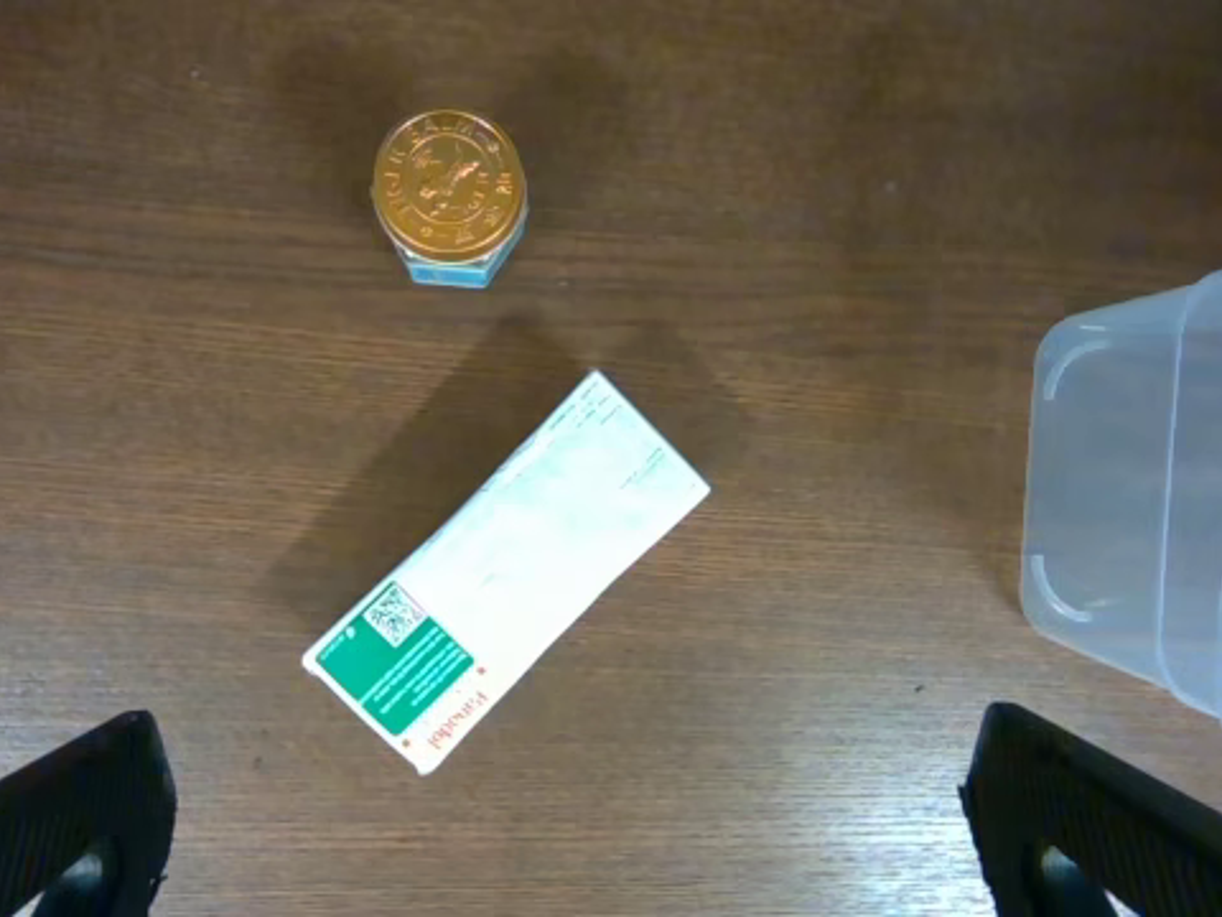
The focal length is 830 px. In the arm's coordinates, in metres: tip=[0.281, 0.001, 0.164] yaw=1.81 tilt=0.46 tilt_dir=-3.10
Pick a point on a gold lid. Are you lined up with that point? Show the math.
Gold lid: at (449, 182)
Going straight down, the gripper lands at: (524, 573)
Error right in the picture ≈ -0.021 m
Error up in the picture ≈ 0.106 m
Picture right, in the arm's axes = (cos(yaw), sin(yaw)) = (cos(1.81), sin(1.81)) = (-0.237, 0.972)
Picture up, in the arm's axes = (-sin(yaw), cos(yaw)) = (-0.972, -0.237)
Move = error right · picture right + error up · picture up = -0.021 · (-0.237, 0.972) + 0.106 · (-0.972, -0.237) = (-0.098, -0.046) m
New position = tip + move = (0.281, 0.001) + (-0.098, -0.046) = (0.183, -0.045) m
Length of the move = √((-0.098)² + (-0.046)²) = 0.108 m
Lined up (within 0.02 m)? 0.108 ≥ 0.02, so no
